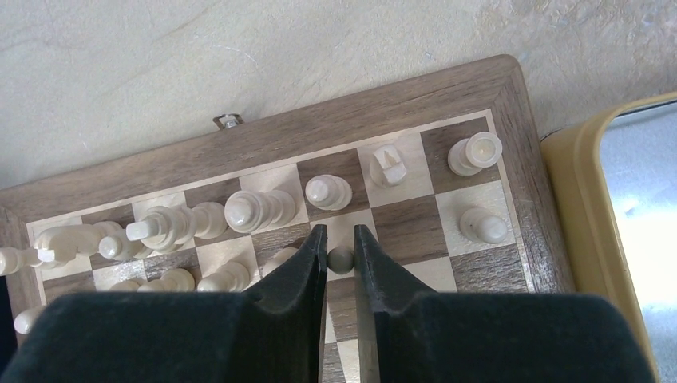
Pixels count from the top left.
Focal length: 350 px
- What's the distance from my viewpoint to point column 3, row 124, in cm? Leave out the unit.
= 21.9
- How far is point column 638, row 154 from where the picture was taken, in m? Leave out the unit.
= 0.171
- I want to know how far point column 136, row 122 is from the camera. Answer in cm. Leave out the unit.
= 20.8
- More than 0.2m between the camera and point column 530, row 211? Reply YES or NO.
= NO
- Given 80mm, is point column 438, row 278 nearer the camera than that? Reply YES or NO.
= NO
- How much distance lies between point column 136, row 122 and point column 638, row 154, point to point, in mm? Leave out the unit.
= 276
